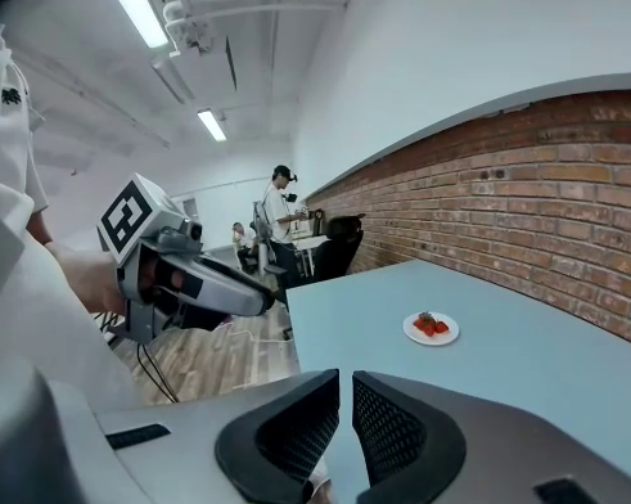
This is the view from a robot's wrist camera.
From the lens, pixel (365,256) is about 181 cm away.
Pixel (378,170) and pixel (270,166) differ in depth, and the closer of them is pixel (378,170).
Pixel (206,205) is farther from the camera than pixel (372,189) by 295 cm.
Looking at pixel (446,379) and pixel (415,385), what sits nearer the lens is pixel (415,385).
